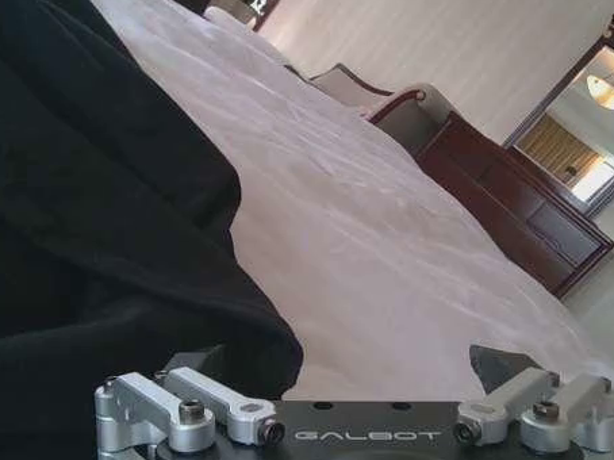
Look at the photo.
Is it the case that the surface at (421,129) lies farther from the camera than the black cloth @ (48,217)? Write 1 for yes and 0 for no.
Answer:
1
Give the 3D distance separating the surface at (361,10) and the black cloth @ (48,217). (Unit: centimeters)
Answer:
423.0
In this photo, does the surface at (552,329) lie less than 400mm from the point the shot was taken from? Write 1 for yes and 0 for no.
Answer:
0
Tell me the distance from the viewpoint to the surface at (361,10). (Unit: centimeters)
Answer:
407.6
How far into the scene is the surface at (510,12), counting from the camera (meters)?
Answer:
3.470
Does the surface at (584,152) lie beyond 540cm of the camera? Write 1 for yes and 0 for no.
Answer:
0
